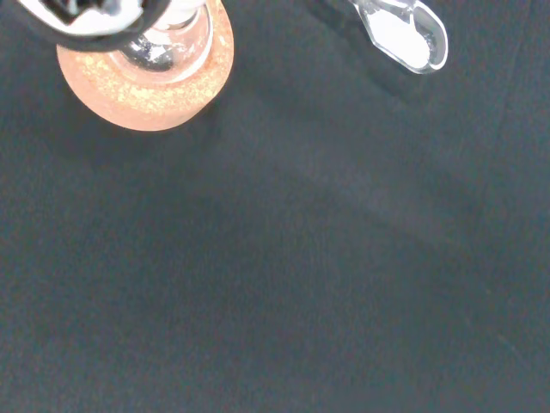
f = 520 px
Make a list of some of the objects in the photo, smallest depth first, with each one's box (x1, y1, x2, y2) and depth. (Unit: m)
1. round cork ring: [57, 0, 234, 132]; 0.224 m
2. round-bottom glass flask: [109, 0, 213, 83]; 0.234 m
3. clear plastic scoop: [349, 0, 448, 74]; 0.336 m

